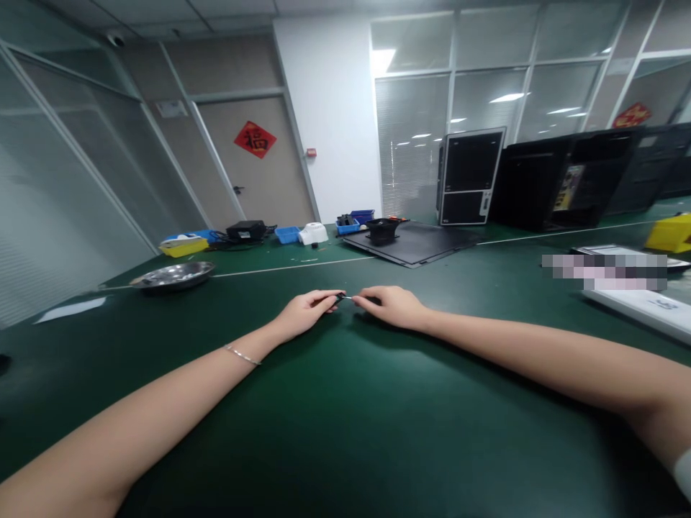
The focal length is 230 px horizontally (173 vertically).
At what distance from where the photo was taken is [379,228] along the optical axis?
782mm

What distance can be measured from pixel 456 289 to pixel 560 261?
0.283 m

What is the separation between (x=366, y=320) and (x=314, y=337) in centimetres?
9.1

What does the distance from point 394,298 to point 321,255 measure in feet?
1.503

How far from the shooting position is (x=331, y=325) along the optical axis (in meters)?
0.374

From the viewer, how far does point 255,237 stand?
3.468ft

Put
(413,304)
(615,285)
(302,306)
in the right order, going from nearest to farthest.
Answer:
(413,304) < (302,306) < (615,285)

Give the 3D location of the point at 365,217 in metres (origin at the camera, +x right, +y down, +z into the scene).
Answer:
(0.095, -0.257, 1.066)

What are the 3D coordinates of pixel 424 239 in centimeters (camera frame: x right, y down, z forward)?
(27.2, -9.0, 77.0)

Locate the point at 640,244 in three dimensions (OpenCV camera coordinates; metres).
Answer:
(0.753, -0.048, 0.550)

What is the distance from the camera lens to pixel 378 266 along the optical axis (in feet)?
1.992

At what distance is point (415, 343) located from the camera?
30.9 cm

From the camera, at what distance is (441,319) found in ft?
0.982

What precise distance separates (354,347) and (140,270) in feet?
3.113

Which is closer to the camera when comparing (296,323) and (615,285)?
(296,323)

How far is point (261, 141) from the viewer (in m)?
2.698

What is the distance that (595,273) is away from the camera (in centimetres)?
45.7

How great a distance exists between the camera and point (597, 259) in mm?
457

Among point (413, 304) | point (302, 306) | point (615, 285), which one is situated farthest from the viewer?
point (615, 285)

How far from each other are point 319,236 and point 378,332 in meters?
0.631

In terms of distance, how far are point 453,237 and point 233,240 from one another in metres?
0.920

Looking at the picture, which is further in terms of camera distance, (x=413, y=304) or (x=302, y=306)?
(x=302, y=306)
